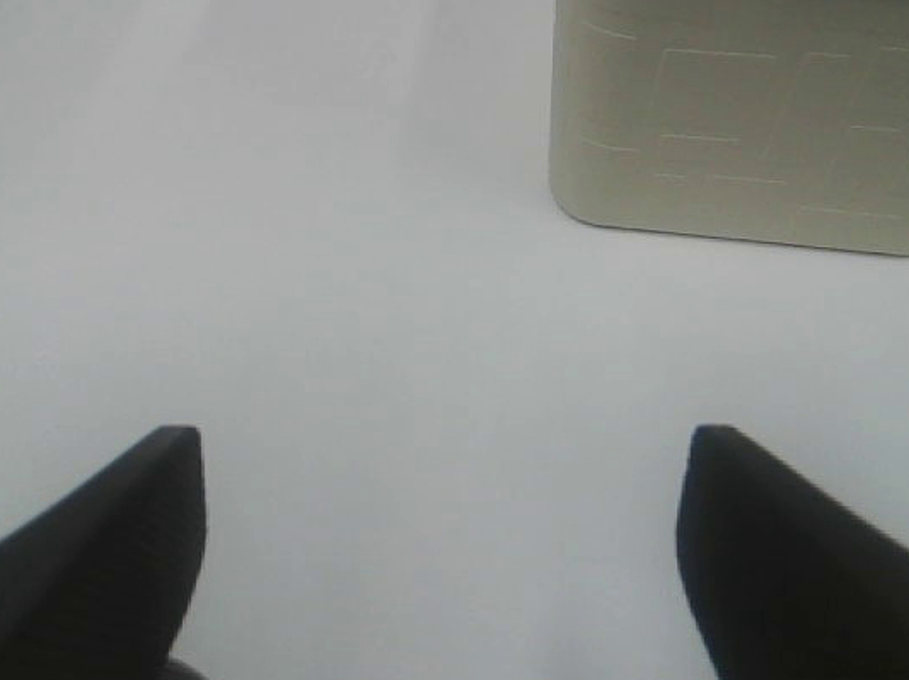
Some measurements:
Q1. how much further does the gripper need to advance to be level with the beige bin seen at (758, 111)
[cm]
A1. About 29.4 centimeters

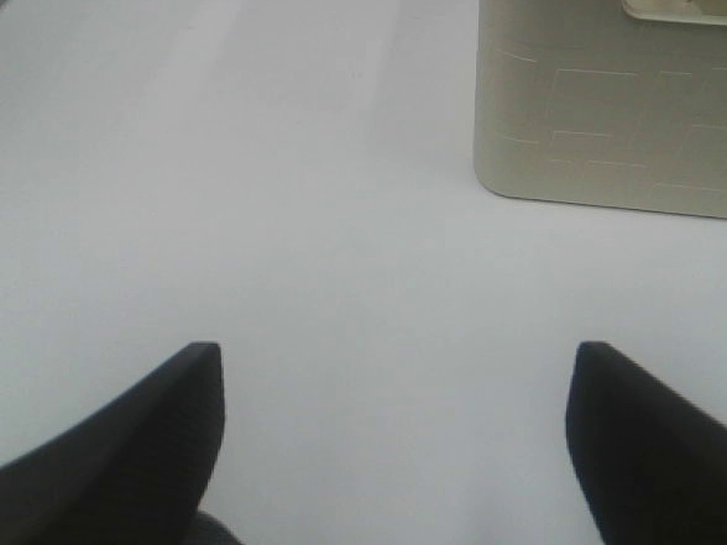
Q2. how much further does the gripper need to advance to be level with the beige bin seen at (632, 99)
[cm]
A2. About 28.7 centimeters

